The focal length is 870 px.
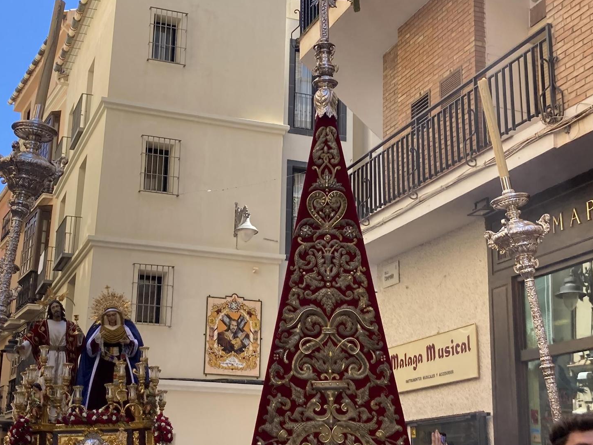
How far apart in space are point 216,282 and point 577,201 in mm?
10463

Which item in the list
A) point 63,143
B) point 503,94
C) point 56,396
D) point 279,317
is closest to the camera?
point 279,317

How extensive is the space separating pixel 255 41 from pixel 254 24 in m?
0.40

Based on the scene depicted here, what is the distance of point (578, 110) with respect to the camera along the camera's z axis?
7257mm

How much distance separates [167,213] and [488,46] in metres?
9.14

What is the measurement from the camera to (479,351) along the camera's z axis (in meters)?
9.05

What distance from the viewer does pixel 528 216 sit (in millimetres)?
8539

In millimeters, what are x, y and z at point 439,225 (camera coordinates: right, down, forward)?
(1610, 34, 9771)

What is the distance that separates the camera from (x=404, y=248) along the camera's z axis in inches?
424

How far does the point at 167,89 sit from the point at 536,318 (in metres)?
13.8

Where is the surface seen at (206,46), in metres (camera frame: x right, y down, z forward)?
(-1.91, -3.74, 18.30)

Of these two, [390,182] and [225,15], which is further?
[225,15]

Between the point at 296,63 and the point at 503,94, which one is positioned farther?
the point at 296,63

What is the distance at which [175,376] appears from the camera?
16.5 meters

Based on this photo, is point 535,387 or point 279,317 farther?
point 535,387

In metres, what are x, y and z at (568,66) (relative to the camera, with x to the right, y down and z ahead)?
(2.39, -1.37, 7.62)

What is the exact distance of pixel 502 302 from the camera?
28.4ft

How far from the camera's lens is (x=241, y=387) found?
16.7 meters

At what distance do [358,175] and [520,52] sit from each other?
2.67 metres

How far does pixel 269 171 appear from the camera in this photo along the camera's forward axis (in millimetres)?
18357

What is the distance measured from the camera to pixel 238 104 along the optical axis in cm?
1842

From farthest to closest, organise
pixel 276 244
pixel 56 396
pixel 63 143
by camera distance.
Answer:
1. pixel 63 143
2. pixel 276 244
3. pixel 56 396

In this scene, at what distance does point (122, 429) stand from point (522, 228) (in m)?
3.67
